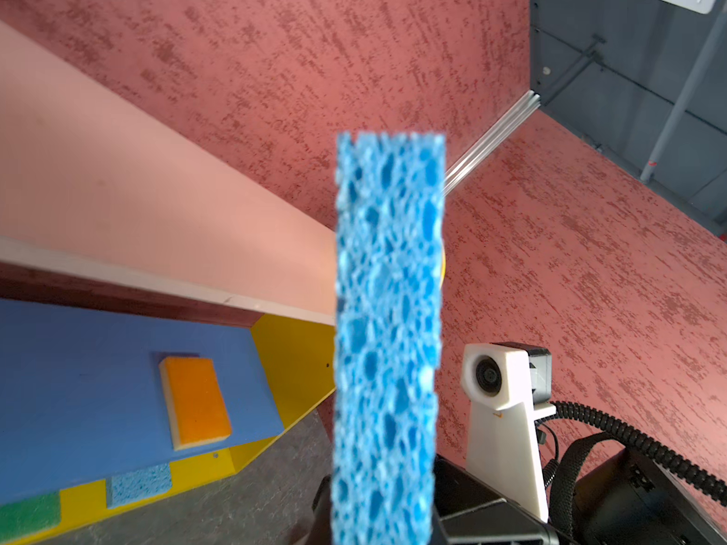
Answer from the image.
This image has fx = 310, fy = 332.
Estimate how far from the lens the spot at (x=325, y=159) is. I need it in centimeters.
62.1 cm.
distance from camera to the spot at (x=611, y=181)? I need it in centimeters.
68.2 cm.
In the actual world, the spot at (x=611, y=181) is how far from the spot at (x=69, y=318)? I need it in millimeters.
986 mm.
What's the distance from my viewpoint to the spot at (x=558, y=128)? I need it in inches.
30.1 in.
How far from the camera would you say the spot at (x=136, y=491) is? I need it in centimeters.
44.3 cm.
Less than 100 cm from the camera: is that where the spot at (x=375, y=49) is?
Yes.
